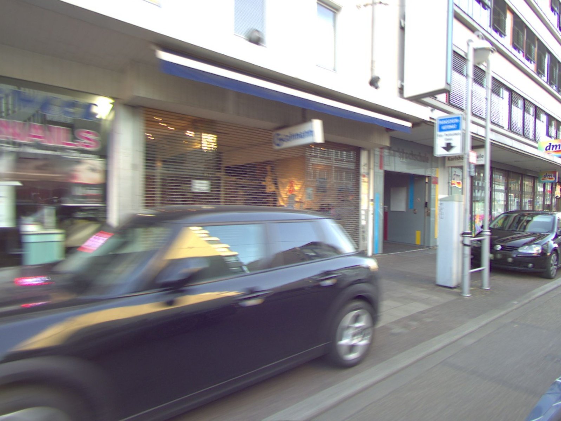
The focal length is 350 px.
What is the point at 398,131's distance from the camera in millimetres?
9843

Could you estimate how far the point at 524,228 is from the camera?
8.23m

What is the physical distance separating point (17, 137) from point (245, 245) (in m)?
3.59

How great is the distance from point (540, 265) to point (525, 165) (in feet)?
41.2

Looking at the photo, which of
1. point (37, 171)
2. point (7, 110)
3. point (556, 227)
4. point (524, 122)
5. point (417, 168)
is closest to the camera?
point (37, 171)

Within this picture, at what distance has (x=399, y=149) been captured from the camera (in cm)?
1050

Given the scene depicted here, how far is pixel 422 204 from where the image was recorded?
12.2 metres

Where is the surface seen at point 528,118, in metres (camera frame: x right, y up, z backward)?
(13.74, 4.90, -18.93)

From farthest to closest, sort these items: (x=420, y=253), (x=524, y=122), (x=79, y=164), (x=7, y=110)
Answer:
(x=524, y=122) > (x=420, y=253) > (x=7, y=110) > (x=79, y=164)

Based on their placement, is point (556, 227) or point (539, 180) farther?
point (539, 180)

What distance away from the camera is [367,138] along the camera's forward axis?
8.51 meters

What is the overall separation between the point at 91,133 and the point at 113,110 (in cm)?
49

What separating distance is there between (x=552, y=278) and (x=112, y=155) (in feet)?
29.6

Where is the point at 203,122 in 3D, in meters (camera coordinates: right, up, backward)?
(-1.41, 1.58, -6.47)

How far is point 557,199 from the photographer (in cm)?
2156

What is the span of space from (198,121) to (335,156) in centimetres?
483

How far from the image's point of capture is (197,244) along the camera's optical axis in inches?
145

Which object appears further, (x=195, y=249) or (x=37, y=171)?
(x=37, y=171)

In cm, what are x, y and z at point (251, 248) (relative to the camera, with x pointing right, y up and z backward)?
(-34, -43, -411)

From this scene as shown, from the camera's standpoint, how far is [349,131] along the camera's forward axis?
8072mm

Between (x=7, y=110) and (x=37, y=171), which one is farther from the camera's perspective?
(x=7, y=110)

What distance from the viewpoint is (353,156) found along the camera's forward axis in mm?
9706

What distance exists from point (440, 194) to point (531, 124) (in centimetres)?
1067
